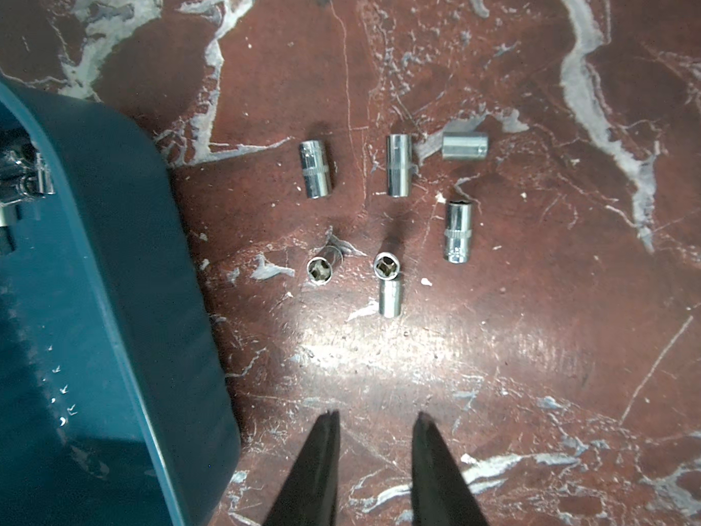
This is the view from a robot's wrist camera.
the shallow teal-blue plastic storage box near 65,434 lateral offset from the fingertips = 216 mm to the left
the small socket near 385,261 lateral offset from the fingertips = 5 mm to the right
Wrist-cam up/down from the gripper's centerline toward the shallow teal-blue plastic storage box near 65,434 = down
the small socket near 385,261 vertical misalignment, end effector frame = 8 mm up
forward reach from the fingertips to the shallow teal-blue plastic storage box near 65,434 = 92 mm
